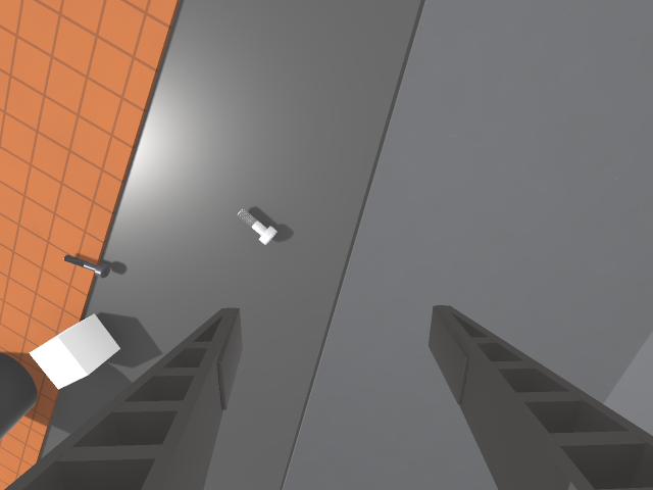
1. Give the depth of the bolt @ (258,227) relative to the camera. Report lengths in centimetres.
23.1 centimetres
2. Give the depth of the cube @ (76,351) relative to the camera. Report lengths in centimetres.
26.4 centimetres
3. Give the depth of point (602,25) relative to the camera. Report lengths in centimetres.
66.3 centimetres
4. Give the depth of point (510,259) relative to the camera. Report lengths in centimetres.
82.5 centimetres
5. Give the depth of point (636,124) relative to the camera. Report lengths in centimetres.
70.0 centimetres
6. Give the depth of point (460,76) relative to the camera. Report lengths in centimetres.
73.1 centimetres
